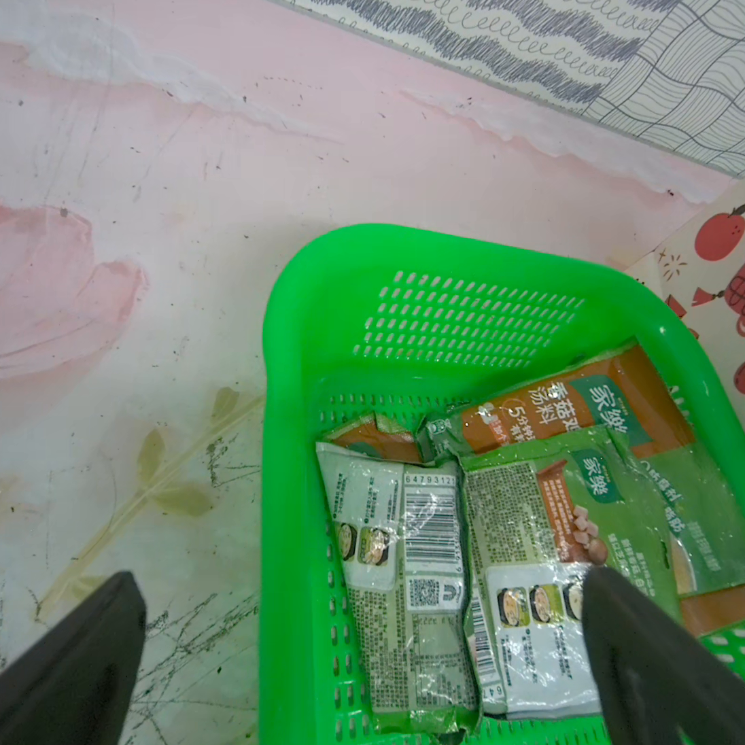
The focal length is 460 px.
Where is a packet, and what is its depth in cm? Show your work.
Position in the image: (392, 504)
Opposite edges: (347, 590), (464, 581)
Size in the image = √((464 - 347)² + (590 - 581)²) = 117 px
Real size ≈ 5.9 cm
Depth = focal length × real size / size in the image = 460 × 5.9 / 117 = 23.2 cm
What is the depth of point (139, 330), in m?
0.261
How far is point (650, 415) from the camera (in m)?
0.266
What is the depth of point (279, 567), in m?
0.146
